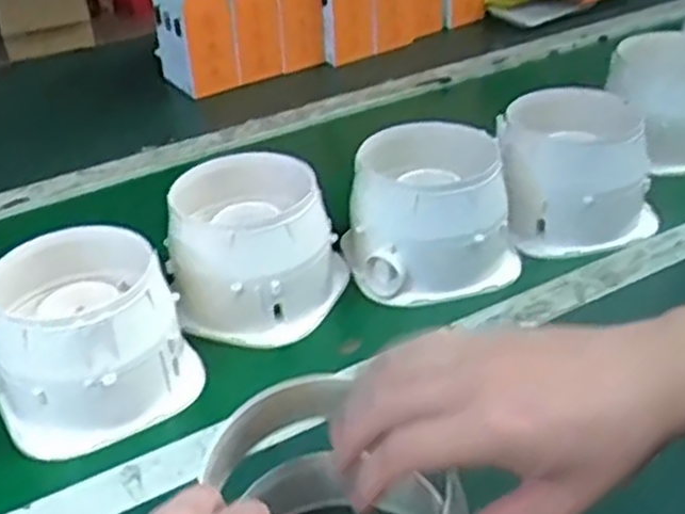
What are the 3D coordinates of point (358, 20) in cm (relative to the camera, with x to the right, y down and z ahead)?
(2.0, -30.4, 109.1)

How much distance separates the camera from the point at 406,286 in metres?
0.67

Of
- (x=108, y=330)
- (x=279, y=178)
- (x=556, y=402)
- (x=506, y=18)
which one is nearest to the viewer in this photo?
(x=556, y=402)

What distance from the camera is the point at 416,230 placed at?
0.65 m

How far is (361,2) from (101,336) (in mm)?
691

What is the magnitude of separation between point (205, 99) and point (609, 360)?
791 mm

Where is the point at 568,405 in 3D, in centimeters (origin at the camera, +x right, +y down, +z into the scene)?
(9.2, 6.0, 34.8)

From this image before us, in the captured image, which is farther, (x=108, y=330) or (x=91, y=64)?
(x=91, y=64)

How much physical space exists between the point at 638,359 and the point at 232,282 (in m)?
0.33

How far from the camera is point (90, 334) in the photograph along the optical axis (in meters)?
0.52

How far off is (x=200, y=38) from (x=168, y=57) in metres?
0.09

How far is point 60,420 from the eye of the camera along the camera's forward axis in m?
0.55

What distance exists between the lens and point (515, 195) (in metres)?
0.71

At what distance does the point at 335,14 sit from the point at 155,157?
330mm

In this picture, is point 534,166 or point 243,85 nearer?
point 534,166

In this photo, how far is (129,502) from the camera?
50.1 centimetres

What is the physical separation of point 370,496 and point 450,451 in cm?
4.4

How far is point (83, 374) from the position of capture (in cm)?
53.1

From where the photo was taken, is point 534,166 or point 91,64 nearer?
point 534,166

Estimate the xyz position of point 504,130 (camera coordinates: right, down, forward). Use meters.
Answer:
(0.136, -0.106, 0.718)

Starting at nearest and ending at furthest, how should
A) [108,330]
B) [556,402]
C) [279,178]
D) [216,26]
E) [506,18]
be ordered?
[556,402], [108,330], [279,178], [216,26], [506,18]

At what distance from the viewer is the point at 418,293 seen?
2.196 ft

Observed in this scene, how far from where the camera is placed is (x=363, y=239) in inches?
26.30
